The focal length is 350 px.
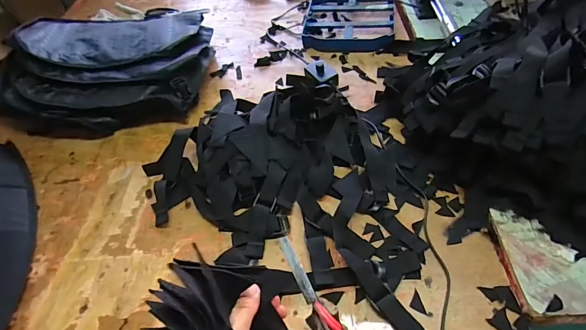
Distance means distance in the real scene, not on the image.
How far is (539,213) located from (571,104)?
15.2 cm

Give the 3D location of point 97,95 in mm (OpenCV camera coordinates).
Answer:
(-394, -141, 746)

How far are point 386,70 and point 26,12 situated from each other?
2074mm

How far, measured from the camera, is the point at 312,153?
1.984 feet

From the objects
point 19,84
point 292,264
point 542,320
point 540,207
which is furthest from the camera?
point 19,84

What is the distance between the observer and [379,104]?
2.182 ft

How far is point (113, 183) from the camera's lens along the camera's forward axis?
2.156ft

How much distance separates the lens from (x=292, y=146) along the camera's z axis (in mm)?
598

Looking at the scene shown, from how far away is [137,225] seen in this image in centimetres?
59.4

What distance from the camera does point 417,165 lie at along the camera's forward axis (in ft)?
1.870

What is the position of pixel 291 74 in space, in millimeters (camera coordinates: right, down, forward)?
(-2, -196, 763)

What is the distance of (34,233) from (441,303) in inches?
25.19

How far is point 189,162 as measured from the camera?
636mm

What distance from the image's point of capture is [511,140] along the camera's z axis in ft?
1.466

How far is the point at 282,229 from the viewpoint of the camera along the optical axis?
54.2cm

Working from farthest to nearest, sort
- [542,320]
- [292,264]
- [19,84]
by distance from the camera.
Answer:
[19,84] → [542,320] → [292,264]

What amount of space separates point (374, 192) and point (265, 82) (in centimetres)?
37.8

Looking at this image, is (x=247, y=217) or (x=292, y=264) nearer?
(x=292, y=264)

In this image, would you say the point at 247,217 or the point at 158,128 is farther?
the point at 158,128

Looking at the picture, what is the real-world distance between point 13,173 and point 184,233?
38.3 centimetres

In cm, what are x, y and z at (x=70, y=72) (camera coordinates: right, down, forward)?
(-45.1, -18.9, 75.2)
